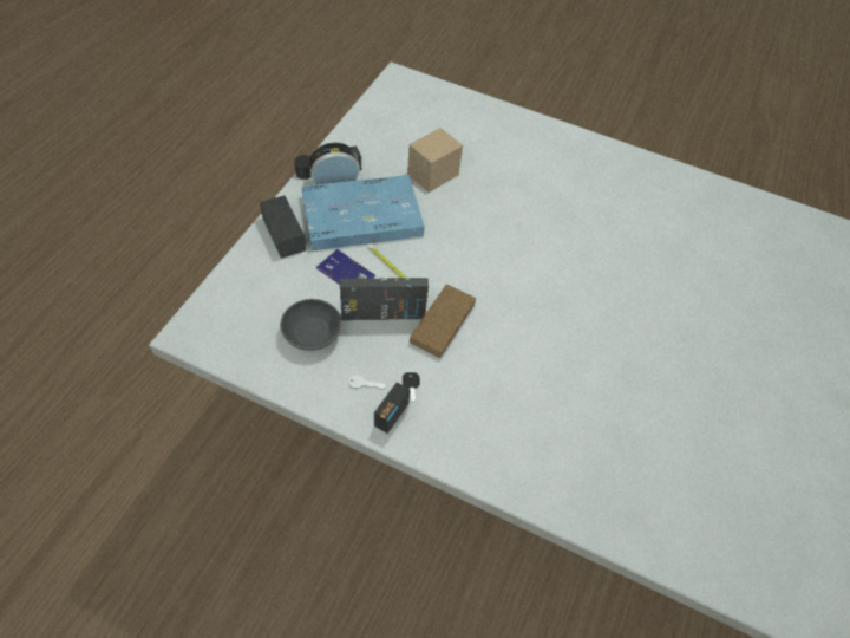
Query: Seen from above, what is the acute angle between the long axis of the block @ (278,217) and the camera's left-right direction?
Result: 64 deg
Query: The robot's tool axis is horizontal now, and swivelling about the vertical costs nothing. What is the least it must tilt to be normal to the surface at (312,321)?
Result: 88 deg
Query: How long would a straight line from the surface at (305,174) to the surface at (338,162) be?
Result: 3.4 in
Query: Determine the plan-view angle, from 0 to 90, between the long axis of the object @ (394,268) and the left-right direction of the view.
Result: 47 deg
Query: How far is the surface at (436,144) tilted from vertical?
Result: 90 deg
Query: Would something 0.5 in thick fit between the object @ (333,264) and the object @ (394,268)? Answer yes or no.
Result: Yes
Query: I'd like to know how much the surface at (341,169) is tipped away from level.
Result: 90 deg
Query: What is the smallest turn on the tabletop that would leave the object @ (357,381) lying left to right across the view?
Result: 10 deg
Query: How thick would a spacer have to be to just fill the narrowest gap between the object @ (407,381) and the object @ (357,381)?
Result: 1.0 in
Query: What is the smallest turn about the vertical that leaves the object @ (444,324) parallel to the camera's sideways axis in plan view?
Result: 61 deg
